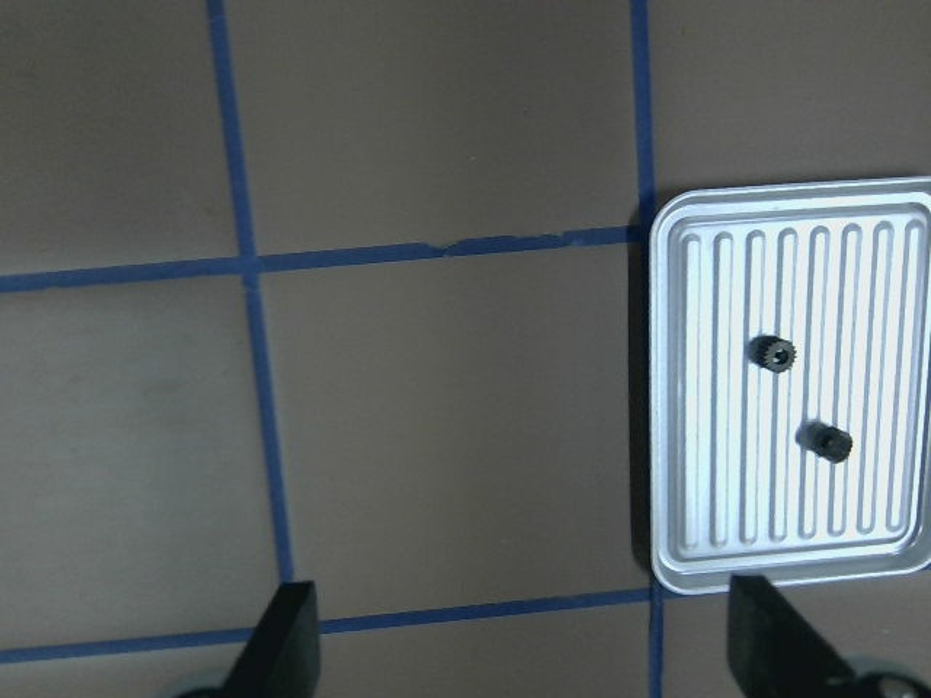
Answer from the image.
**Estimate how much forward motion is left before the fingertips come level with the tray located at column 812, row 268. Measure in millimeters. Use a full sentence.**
The approach depth from the fingertips to the tray located at column 812, row 268 is about 270 millimeters.

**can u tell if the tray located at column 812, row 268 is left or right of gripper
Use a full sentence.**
Relative to the gripper, the tray located at column 812, row 268 is on the right.

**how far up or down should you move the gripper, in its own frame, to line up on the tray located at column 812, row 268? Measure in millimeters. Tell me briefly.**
The gripper should go 79 millimeters up.

